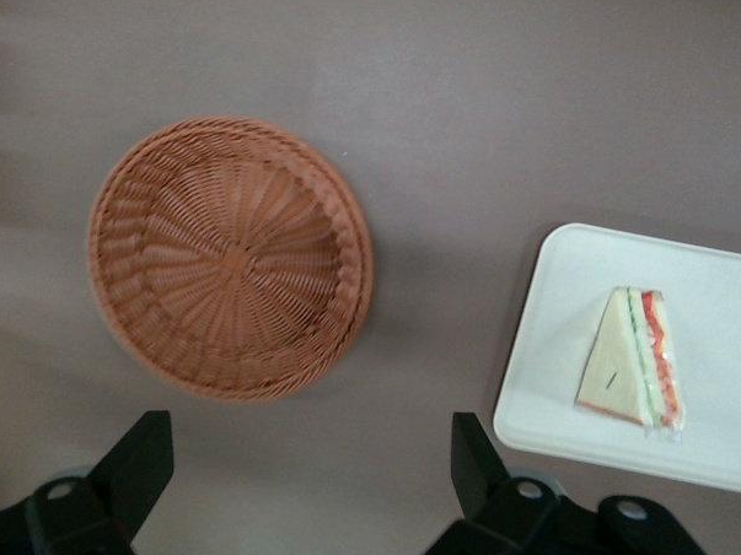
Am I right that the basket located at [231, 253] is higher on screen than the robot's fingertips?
yes
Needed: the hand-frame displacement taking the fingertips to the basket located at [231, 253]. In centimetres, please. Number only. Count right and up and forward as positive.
(-11.7, +0.6, +36.7)
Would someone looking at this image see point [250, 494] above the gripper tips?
no
